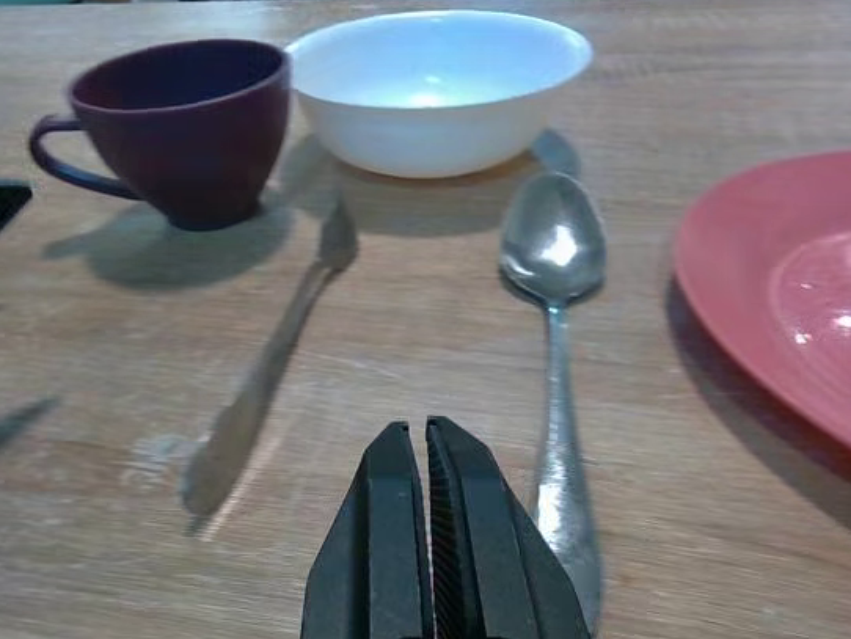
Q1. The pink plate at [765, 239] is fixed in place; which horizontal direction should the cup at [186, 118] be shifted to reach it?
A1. right

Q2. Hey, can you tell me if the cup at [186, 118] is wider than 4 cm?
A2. Yes

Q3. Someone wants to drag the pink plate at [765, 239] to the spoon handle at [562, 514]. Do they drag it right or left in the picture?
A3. left

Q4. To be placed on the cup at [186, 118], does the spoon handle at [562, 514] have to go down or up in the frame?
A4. up

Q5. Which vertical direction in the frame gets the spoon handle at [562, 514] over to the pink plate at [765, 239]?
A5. up

